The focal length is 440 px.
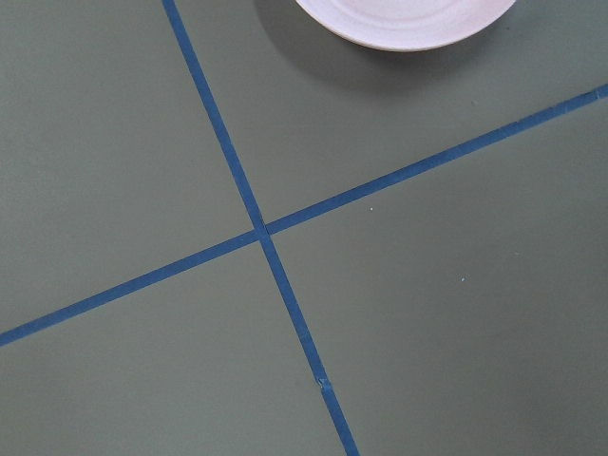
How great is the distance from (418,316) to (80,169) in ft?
1.027

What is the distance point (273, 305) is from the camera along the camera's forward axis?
0.371 meters

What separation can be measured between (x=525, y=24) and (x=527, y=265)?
20.5 centimetres

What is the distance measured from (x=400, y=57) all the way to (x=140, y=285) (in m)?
0.294

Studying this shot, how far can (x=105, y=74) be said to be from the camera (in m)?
0.381

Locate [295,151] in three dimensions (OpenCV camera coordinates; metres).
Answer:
(-0.007, -0.067, 0.376)

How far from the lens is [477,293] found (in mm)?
369

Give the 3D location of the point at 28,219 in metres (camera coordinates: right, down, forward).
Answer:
(-0.237, -0.009, 0.377)

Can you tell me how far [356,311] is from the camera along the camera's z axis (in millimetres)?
370

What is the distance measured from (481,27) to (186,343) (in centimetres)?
34.9

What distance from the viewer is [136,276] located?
0.375 metres

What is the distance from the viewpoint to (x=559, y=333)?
0.366 meters

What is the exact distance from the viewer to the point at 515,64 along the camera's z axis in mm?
374

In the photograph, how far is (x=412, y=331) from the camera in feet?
1.209

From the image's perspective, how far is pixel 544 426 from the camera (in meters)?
0.364

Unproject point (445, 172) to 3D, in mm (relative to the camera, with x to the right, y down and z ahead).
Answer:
(118, -49, 373)

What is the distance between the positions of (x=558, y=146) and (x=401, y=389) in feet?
0.797

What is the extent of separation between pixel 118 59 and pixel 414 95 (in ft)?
0.841
